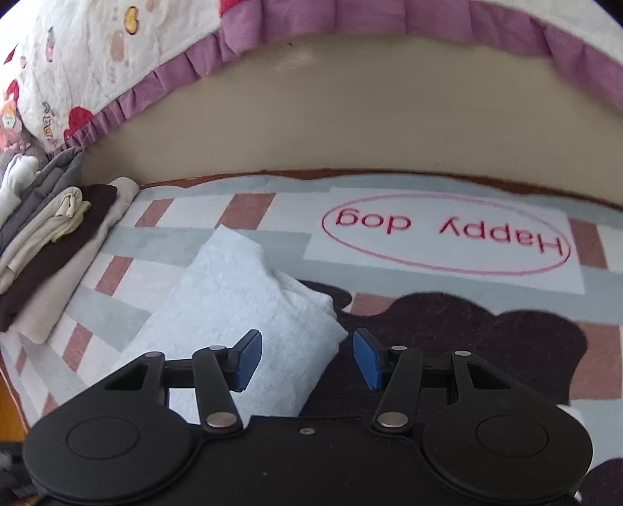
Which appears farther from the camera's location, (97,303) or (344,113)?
(97,303)

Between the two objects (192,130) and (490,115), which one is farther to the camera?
(192,130)

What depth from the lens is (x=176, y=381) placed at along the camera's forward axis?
0.085m

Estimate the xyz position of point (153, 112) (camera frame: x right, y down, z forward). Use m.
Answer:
(-0.232, -0.241, 0.352)

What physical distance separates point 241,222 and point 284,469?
332 millimetres

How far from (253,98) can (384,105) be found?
0.154 metres

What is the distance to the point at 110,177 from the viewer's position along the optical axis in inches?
20.98

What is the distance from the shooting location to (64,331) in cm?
35.6

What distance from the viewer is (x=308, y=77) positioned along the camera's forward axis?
0.257m

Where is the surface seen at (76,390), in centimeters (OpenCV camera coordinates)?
(-31.2, 16.4, 28.0)

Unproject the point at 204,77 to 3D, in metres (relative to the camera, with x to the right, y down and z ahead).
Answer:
(-0.124, -0.238, 0.285)

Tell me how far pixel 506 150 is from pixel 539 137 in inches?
1.71

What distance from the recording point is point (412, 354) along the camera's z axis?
0.295ft

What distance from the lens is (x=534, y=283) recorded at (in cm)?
19.7

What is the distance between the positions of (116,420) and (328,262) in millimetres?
242

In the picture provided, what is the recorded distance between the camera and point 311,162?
14.19 inches

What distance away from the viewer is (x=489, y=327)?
19.4cm

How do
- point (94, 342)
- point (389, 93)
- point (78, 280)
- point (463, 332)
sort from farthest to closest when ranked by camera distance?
point (78, 280), point (94, 342), point (389, 93), point (463, 332)

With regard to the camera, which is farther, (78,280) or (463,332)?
(78,280)

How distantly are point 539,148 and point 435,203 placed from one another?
0.473 ft

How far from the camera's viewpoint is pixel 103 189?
441mm

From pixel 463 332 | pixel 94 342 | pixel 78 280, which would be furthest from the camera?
pixel 78 280

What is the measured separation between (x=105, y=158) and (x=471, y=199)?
659mm
